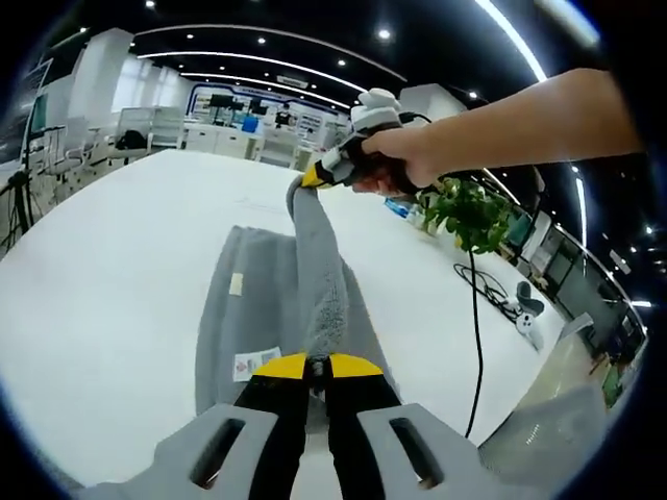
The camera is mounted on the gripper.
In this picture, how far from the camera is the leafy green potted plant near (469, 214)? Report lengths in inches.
25.5 inches
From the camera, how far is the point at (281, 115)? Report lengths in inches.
201.6 inches
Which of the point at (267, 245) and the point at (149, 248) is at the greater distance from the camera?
the point at (267, 245)
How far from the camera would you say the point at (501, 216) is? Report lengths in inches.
24.9 inches
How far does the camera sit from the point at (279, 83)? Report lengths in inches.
187.2 inches
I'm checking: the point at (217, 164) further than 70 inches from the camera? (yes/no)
no
